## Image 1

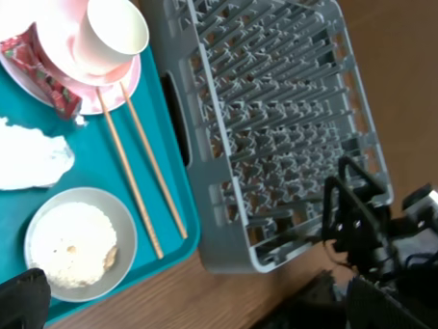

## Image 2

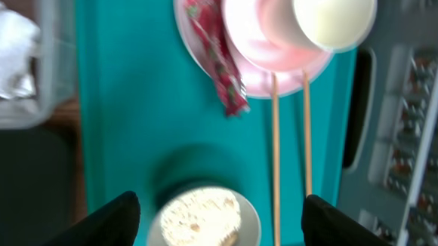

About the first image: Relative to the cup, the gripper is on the right.
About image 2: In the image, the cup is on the right.
